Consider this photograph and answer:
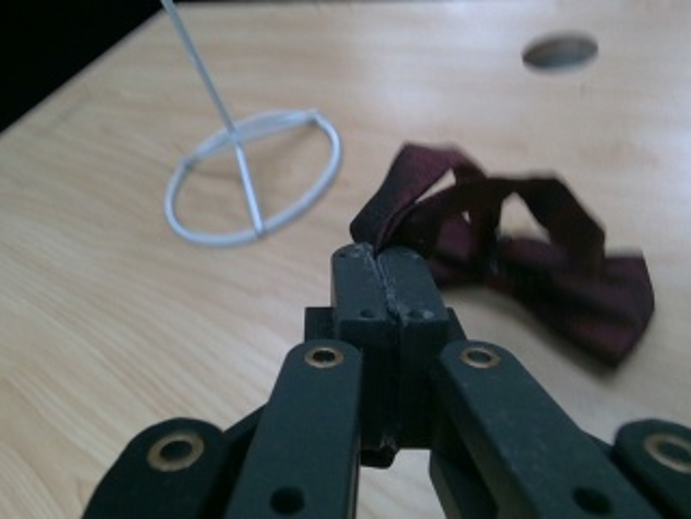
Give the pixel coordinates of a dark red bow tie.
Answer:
(536,260)

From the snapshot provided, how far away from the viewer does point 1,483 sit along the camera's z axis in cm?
23.4

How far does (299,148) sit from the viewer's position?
0.34 metres

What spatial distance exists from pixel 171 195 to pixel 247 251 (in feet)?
0.33

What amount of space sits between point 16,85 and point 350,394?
829 mm

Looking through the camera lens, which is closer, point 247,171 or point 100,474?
point 100,474

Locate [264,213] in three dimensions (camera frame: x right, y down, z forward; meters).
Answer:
(-0.053, -0.030, 0.306)

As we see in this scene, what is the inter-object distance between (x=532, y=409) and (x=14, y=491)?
271 mm

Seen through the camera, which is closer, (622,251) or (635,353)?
(635,353)

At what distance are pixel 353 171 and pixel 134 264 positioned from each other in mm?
160

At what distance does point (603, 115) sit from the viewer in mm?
268

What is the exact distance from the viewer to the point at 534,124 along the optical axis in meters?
0.28

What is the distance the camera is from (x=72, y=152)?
462 millimetres

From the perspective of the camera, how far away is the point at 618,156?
0.810 feet

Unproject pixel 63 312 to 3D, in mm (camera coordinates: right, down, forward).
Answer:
(-188, 35, 306)

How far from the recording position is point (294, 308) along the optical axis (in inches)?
9.89

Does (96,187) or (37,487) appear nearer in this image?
(37,487)

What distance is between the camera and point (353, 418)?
6.0 centimetres
